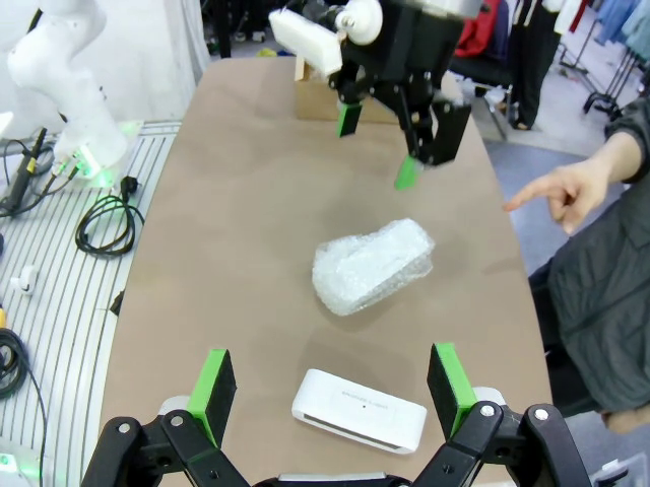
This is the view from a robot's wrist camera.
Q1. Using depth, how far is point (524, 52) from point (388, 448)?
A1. Taking depth into account, point (524, 52) and point (388, 448) are 92.7 inches apart.

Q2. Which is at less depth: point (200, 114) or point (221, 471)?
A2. Looking at point (200, 114) and point (221, 471), the camera sits closer to point (221, 471).

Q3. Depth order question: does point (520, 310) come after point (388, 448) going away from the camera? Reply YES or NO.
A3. YES

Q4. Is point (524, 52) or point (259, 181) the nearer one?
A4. For point (524, 52) versus point (259, 181), closer to the camera is point (259, 181).

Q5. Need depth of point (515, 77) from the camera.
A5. Point (515, 77) lies at roughly 77.4 inches from the camera.

